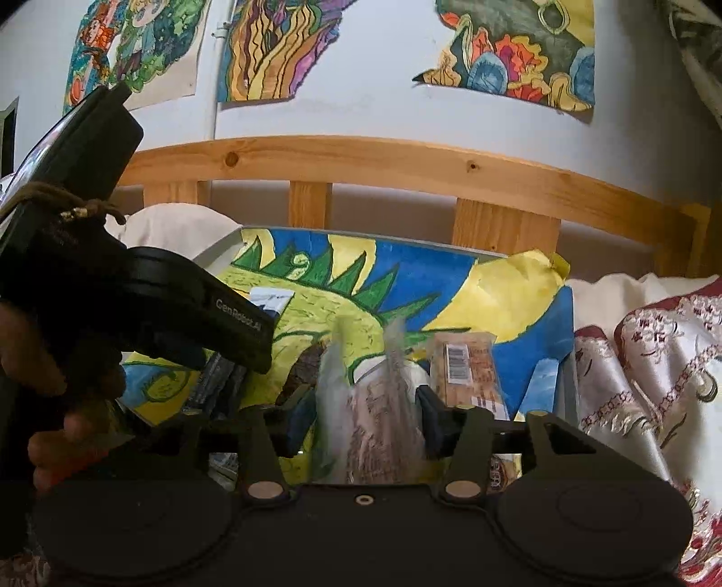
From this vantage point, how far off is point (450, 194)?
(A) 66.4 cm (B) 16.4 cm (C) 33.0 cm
(C) 33.0 cm
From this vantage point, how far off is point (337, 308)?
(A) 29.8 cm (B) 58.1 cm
(A) 29.8 cm
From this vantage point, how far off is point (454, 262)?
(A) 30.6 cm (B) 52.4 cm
(A) 30.6 cm
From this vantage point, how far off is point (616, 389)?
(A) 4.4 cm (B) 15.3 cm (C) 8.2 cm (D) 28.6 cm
(B) 15.3 cm
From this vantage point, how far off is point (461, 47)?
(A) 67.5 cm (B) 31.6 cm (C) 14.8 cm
(B) 31.6 cm
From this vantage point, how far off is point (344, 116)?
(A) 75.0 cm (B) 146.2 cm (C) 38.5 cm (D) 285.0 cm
(C) 38.5 cm
